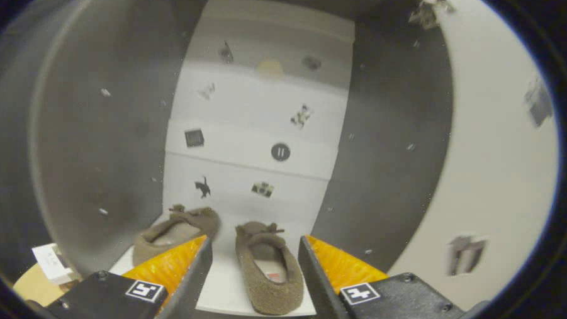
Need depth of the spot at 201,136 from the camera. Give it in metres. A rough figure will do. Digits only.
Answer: 0.38
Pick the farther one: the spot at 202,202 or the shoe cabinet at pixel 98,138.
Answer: spot at 202,202
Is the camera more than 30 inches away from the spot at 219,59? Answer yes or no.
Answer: no
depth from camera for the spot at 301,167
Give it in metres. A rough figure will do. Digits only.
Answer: 0.42
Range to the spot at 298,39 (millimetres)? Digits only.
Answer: 372
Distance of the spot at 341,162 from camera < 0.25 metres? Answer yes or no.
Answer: no
